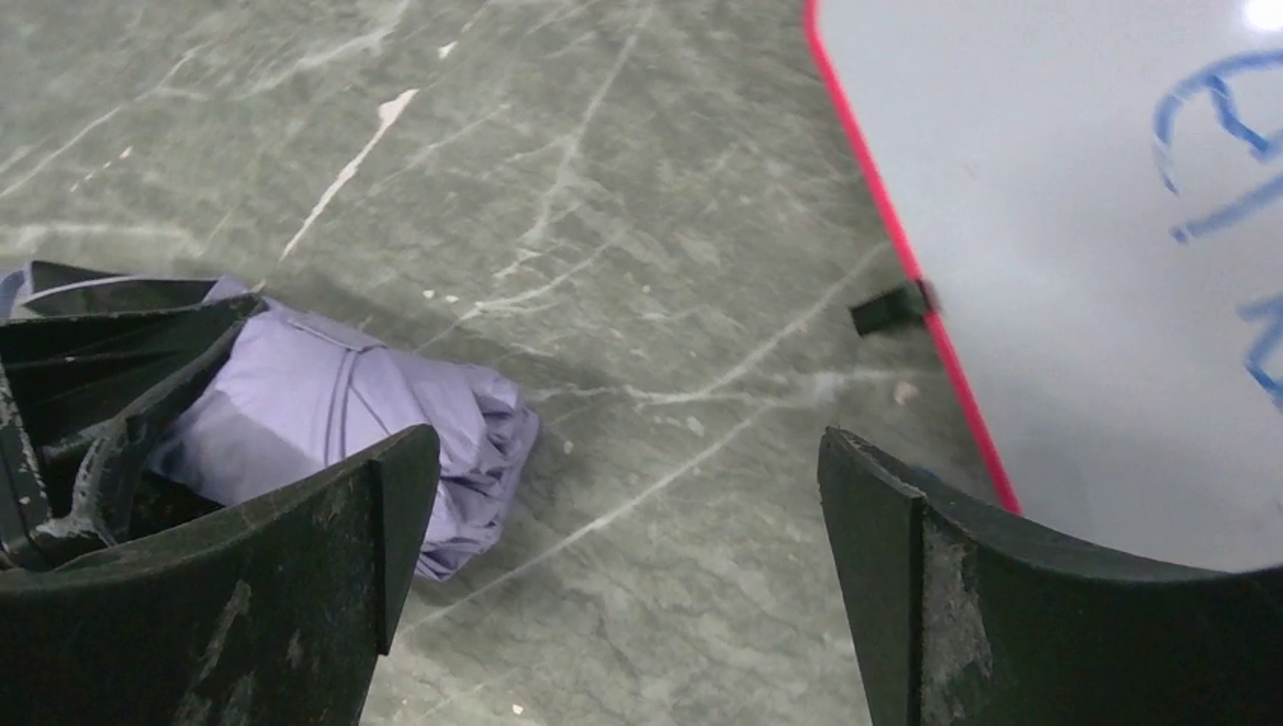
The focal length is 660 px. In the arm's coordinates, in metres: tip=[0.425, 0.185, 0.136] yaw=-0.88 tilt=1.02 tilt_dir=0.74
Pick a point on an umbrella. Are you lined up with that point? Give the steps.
Umbrella: pixel (348, 409)
Spot straight below the gripper: (666, 451)
Gap right in the picture ≈ -0.104 m
Gap up in the picture ≈ 0.014 m
Picture right, in the arm's axes = (cos(yaw), sin(yaw)) = (cos(-0.88), sin(-0.88)) = (0.637, -0.771)
Picture up, in the arm's axes = (-sin(yaw), cos(yaw)) = (0.771, 0.637)
Move = gap right · picture right + gap up · picture up = -0.104 · (0.637, -0.771) + 0.014 · (0.771, 0.637) = (-0.055, 0.089) m
Goal = tip + move = (0.425, 0.185) + (-0.055, 0.089) = (0.370, 0.274) m
Length of the move = √((-0.055)² + 0.089²) = 0.105 m
Lined up (within 0.02 m)? 0.105 ≥ 0.02, so no
